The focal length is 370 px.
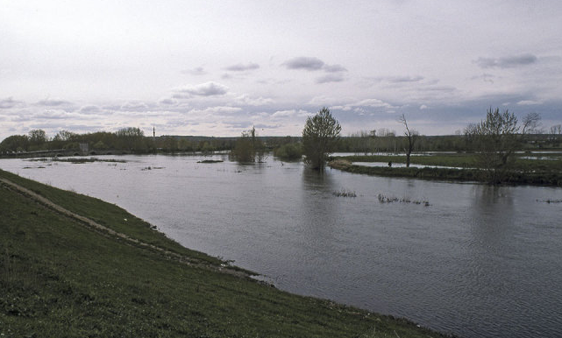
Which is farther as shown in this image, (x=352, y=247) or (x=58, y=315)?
(x=352, y=247)

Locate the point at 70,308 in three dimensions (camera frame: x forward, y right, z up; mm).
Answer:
(7110, -4088, -2716)

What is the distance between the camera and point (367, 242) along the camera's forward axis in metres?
20.7

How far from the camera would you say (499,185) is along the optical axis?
46977 millimetres

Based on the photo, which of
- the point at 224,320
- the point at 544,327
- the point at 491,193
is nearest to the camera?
the point at 224,320

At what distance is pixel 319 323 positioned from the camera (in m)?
9.79

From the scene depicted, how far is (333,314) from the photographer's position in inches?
423

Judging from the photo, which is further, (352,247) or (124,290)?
(352,247)

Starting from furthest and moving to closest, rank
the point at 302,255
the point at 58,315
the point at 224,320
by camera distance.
the point at 302,255
the point at 224,320
the point at 58,315

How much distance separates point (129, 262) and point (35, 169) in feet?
255

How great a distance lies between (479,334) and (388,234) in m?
11.6

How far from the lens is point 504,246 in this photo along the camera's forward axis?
66.2ft

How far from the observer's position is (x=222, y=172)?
68.9 metres

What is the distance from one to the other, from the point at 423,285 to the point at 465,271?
302 centimetres

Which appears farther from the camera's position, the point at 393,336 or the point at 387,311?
the point at 387,311

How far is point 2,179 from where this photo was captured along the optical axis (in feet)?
70.8

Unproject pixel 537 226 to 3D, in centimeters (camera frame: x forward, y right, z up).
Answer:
(2462, 1705, -381)

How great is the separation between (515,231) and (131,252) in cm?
2259

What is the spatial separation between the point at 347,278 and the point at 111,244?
9992mm

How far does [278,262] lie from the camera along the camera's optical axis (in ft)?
56.6

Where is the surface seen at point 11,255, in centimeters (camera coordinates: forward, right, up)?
(931, -688, -221)

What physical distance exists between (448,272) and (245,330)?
11.3 meters

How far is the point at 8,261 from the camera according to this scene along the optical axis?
337 inches
